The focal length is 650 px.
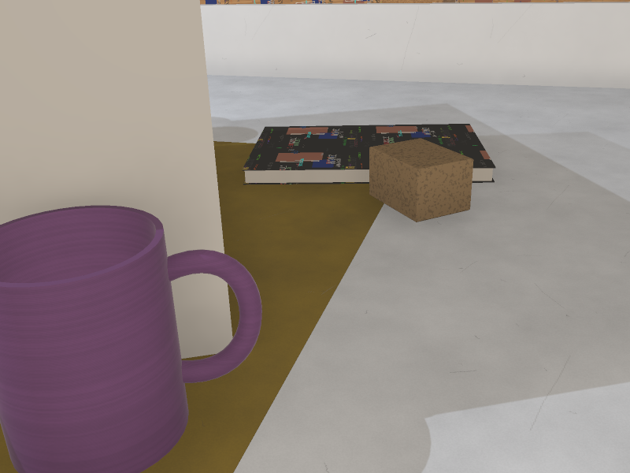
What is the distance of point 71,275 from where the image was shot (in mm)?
295

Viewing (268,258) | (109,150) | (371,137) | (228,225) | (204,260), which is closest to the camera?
(204,260)

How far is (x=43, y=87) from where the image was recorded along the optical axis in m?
0.271

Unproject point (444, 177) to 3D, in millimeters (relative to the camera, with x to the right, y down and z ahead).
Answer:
(96, -44, 484)

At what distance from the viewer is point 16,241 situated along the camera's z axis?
0.275m

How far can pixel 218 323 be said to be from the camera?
1.087ft

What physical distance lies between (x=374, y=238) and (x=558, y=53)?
23.25 inches

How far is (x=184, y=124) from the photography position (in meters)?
0.288

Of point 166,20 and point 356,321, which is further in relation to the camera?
point 356,321

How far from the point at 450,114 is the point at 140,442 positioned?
62.6 centimetres

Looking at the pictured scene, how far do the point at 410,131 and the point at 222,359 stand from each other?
44.3 cm

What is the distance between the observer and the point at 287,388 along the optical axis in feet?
1.017

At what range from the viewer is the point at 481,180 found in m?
0.565

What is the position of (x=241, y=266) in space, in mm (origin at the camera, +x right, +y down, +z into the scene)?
(-31, 12, 271)

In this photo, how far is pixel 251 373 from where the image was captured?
0.321 m

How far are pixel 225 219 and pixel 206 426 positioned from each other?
241 mm

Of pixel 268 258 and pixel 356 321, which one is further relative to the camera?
pixel 268 258
